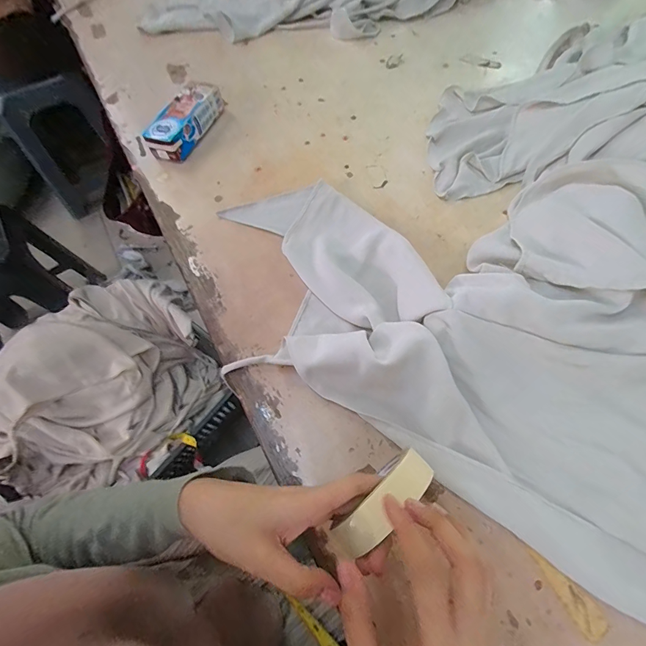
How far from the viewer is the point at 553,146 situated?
0.466 metres

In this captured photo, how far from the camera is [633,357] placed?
341mm

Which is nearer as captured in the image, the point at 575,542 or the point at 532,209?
the point at 575,542

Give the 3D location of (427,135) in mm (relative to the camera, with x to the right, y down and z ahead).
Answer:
(154, -278, 529)

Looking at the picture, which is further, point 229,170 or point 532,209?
point 229,170

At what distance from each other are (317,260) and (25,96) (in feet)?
4.332

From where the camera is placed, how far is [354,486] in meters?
0.245

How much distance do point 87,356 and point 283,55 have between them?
762 millimetres

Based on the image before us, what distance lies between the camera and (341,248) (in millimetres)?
450

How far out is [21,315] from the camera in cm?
132.7

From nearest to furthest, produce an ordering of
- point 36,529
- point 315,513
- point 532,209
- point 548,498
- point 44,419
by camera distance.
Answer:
1. point 315,513
2. point 36,529
3. point 548,498
4. point 532,209
5. point 44,419

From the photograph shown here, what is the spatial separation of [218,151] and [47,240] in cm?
100.3

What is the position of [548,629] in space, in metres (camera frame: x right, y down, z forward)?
(0.182, 0.248, 0.288)

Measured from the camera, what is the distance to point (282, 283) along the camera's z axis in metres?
0.439

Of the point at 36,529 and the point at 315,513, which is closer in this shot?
the point at 315,513

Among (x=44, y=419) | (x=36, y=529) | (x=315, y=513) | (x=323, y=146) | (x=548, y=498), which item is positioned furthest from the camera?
(x=44, y=419)

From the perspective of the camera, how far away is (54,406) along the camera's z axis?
79.6 cm

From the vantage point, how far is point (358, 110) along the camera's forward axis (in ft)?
1.847

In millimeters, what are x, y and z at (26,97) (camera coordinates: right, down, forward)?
(-939, -715, 1130)

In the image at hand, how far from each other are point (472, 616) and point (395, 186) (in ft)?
1.522

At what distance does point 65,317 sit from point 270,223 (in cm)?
68.9

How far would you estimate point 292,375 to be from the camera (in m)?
0.390

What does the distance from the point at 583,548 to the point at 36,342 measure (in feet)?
3.425
